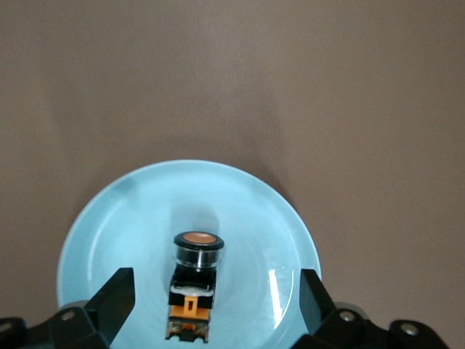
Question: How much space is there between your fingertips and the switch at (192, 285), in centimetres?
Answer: 2.7 cm

